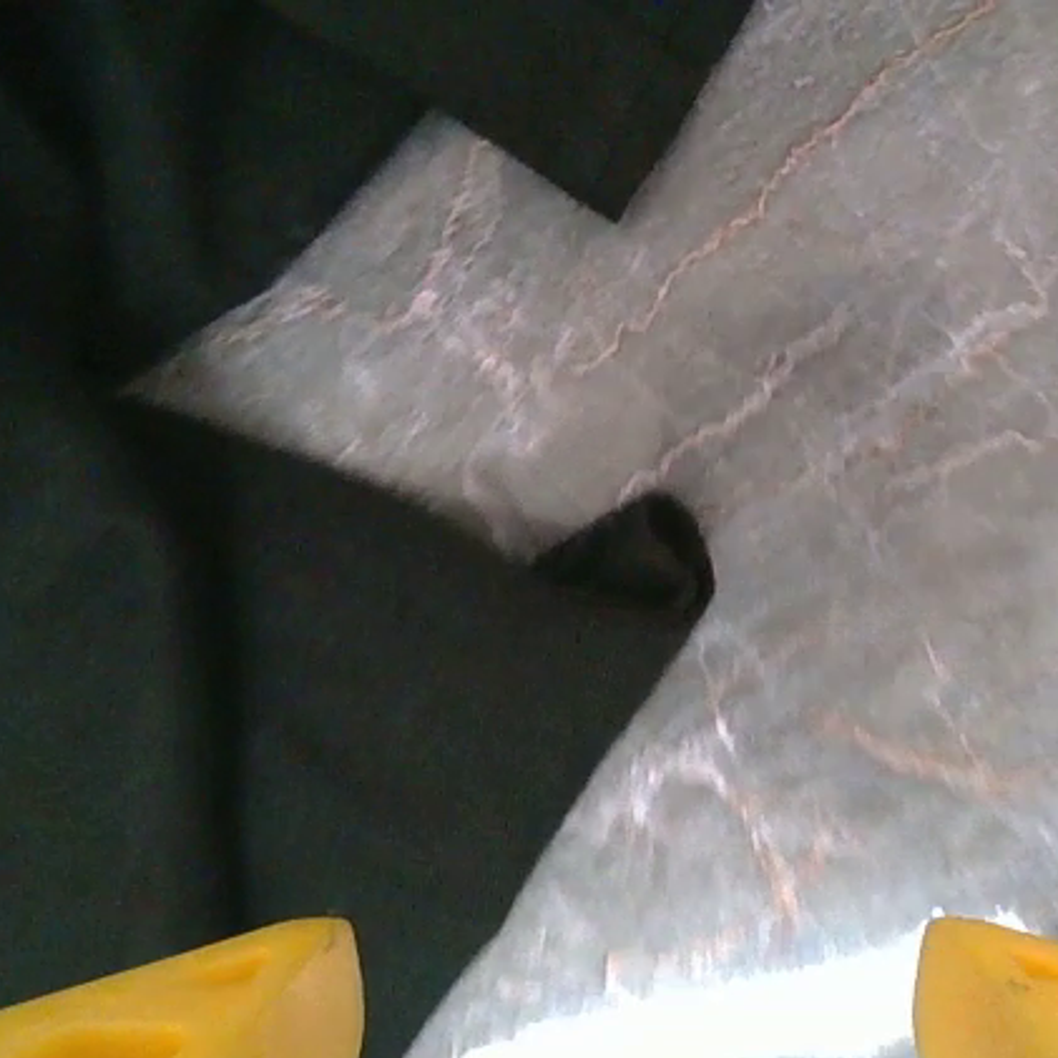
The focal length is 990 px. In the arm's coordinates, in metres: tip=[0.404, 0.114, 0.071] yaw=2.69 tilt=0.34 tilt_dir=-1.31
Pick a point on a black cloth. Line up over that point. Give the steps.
Black cloth: pixel (167, 689)
Spot straight below the gripper: (714, 776)
Error right in the image: about -0.082 m
Error up in the image: about 0.010 m
Image right, in the arm's axes = (cos(yaw), sin(yaw)) = (cos(2.69), sin(2.69)) = (-0.900, 0.436)
Image up, in the arm's axes = (-sin(yaw), cos(yaw)) = (-0.436, -0.900)
Move = error right * image right + error up * image up = -0.082 * (-0.900, 0.436) + 0.010 * (-0.436, -0.900) = (0.069, -0.045) m
Target = tip + move = (0.404, 0.114) + (0.069, -0.045) = (0.473, 0.069) m
Length of the move = sqrt(0.069^2 + (-0.045)^2) = 0.082 m
Lined up before moving (within 0.02 m)? 0.082 >= 0.02, so no
